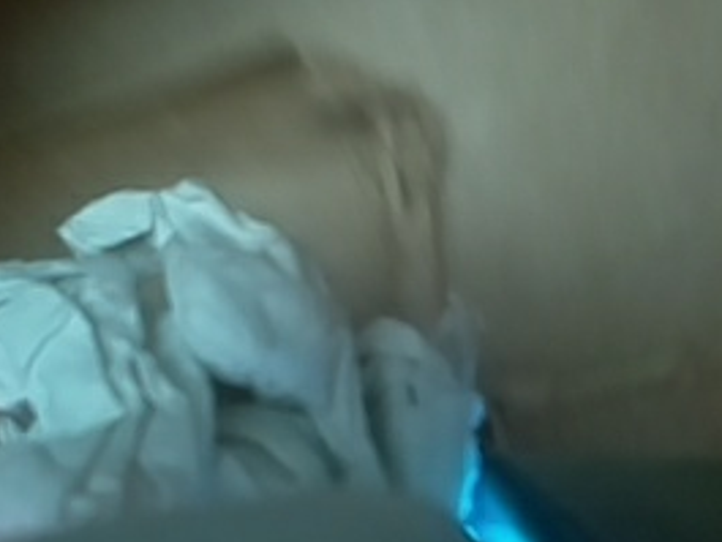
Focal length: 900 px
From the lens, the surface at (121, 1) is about 11.2 centimeters away.
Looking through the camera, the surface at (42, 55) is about 11.3 centimeters away.
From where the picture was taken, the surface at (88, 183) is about 11.8 centimeters away.
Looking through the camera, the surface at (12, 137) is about 11.8 centimeters away.
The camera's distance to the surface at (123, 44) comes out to 11.5 centimeters.
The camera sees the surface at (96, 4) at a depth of 11.1 centimeters.
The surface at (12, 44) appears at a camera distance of 11.1 centimeters.
